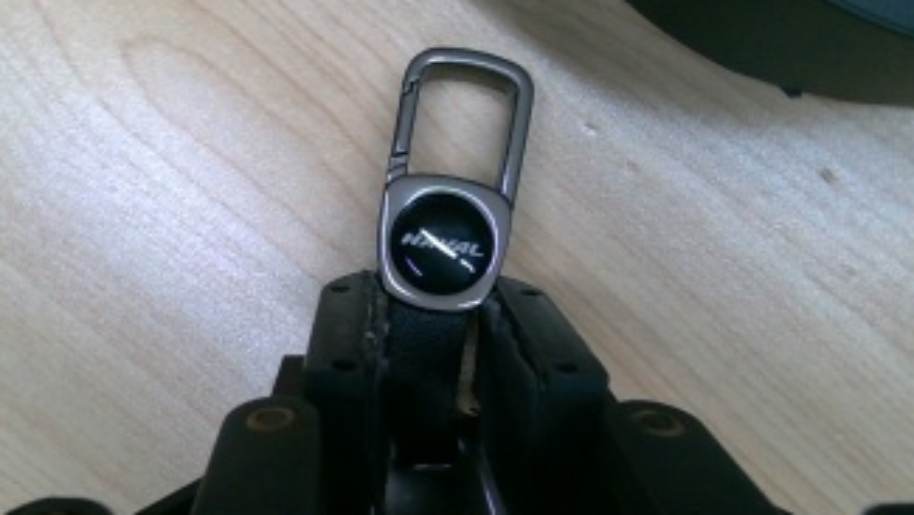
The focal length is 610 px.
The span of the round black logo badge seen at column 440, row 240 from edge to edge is 0.6 inches.
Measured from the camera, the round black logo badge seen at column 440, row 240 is 3.4 inches away.
